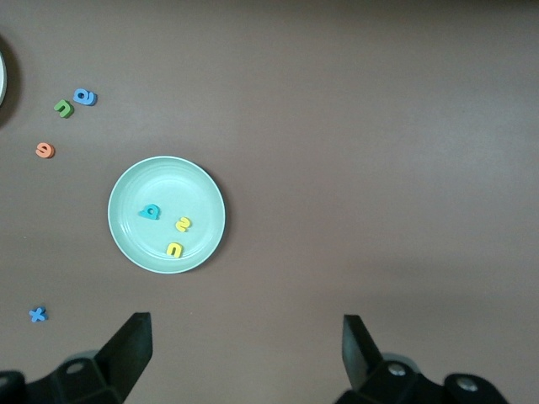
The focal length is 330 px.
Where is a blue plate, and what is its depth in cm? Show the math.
Position in the image: (169, 183)
Opposite edges: (166, 156), (166, 273)
Span in pixels = 273 - 156 = 117 px
Physical span ≈ 19.8 cm
Depth = focal length × physical span / span in pixels = 330 × 19.8 / 117 = 55.8 cm
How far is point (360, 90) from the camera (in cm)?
54.2
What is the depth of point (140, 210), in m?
0.56
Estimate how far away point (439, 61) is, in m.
0.54
